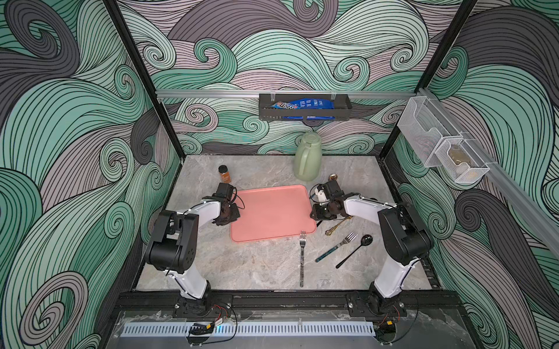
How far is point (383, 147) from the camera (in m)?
1.24
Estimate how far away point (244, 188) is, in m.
1.09
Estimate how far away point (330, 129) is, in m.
1.15
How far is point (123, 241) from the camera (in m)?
0.79
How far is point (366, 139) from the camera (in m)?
1.21
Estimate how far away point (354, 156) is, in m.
1.26
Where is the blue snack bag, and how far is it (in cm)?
(303, 103), 94.3 cm
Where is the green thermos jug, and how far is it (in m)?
(308, 155), 0.949 m
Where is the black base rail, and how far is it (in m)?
(245, 305), 0.759 m
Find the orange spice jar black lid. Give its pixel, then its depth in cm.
(223, 169), 104.0 cm
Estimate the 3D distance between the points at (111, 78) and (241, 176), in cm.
65.8
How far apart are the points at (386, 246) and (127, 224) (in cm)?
89.4
